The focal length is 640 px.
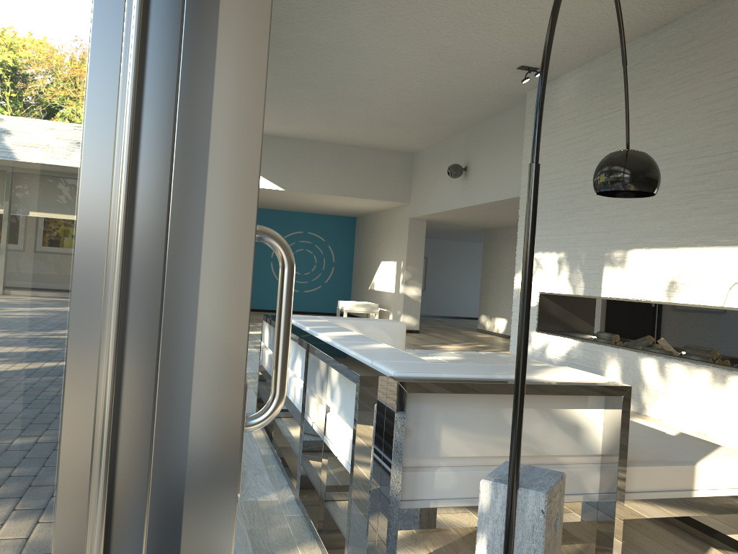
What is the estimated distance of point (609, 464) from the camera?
2012 mm

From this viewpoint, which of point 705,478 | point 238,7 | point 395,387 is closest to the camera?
point 238,7

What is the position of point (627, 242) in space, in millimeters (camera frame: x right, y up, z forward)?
(2127, 220, 5262)

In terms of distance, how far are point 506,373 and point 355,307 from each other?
9.17 metres

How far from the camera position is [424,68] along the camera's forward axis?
21.2 ft

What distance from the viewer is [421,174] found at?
34.3 ft

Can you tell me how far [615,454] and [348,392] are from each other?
0.89 metres

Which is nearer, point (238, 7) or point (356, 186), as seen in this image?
point (238, 7)

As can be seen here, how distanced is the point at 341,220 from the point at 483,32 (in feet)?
29.0

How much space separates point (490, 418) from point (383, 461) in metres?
0.36

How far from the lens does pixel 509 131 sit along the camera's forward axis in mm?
7678

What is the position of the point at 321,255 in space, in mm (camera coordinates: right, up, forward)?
(-1031, 285, 13951)

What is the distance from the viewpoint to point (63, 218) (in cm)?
32

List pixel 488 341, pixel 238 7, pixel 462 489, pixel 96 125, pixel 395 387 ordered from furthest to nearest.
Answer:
pixel 488 341, pixel 462 489, pixel 395 387, pixel 238 7, pixel 96 125

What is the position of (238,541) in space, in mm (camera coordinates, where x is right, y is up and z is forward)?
(-443, -922, 2163)

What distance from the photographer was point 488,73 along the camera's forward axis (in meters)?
6.48

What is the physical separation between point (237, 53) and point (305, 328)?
102 inches

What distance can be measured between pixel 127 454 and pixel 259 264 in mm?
13091

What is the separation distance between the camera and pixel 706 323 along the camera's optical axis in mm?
9312

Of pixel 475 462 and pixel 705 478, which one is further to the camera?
pixel 705 478

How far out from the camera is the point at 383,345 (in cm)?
255

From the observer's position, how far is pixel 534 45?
18.5ft

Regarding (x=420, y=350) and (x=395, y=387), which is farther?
(x=420, y=350)
